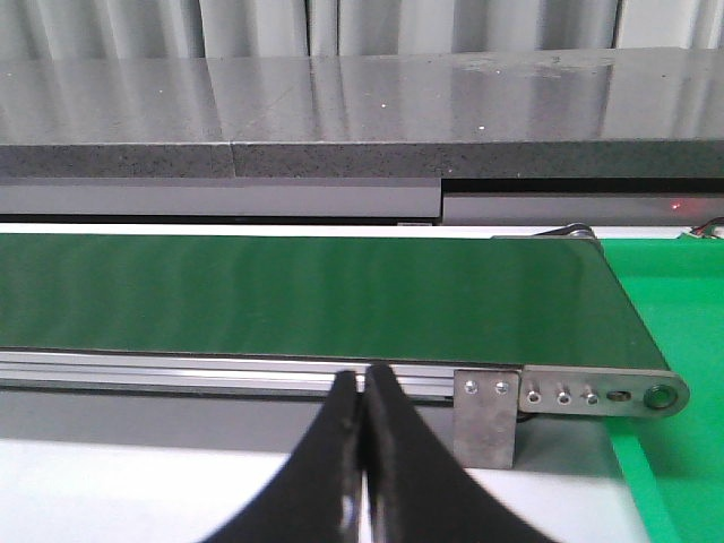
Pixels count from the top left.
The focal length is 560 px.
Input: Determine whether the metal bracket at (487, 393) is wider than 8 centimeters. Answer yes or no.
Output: No.
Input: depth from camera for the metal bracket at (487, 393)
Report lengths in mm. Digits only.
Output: 293
